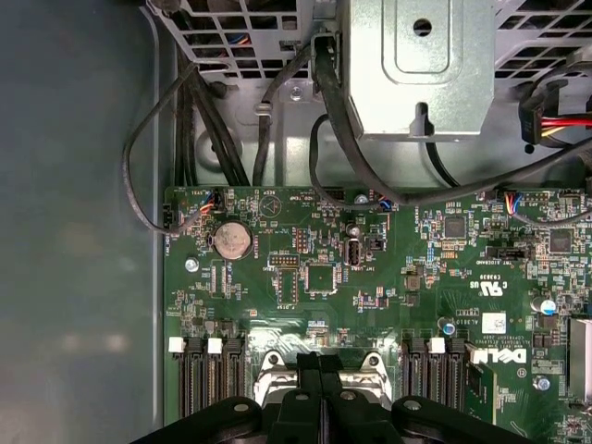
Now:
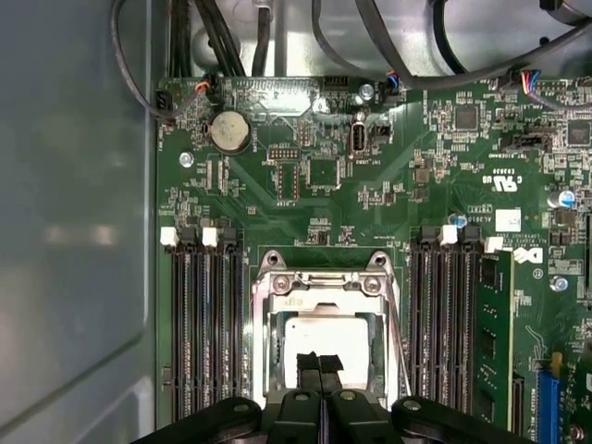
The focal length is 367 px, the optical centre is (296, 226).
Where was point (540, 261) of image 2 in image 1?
[524, 361]
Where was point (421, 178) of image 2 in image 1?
[412, 285]
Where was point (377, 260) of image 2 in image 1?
[371, 359]
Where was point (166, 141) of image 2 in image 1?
[172, 246]
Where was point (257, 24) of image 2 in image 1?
[258, 130]
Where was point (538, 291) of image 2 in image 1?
[522, 389]
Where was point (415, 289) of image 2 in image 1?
[406, 389]
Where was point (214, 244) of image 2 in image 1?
[218, 352]
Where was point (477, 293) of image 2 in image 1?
[464, 394]
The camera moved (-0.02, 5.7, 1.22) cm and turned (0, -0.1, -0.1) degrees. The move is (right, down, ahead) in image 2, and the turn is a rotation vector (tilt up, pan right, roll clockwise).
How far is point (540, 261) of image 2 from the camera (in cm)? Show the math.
In image 1: (524, 361)
Lens distortion: small
Without the rotation = (524, 361) rotated by (0, 0.1, 0.1) degrees = (525, 362)
Shift in y = 362 − 261 = 101 px
Pixels from centre = 362 − 226 = 136 px
Depth = (focal length × move down − pixels from centre × move ahead) ÷ shift = (367 × 5.7 − 136 × 1.22) ÷ 101 = (2091.9 − 165.92) ÷ 101 = 1925.98 ÷ 101 = 19.1 cm
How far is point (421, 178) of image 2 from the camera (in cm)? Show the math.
In image 1: (412, 285)
Lens distortion: small
Without the rotation = (412, 285) rotated by (0, 0.1, 0.1) degrees = (413, 285)
Shift in y = 285 − 178 = 107 px
Pixels from centre = 285 − 226 = 59 px
Depth = (focal length × move down − pixels from centre × move ahead) ÷ shift = (367 × 5.7 − 59 × 1.22) ÷ 107 = (2091.9 − 71.98) ÷ 107 = 2019.92 ÷ 107 = 18.9 cm
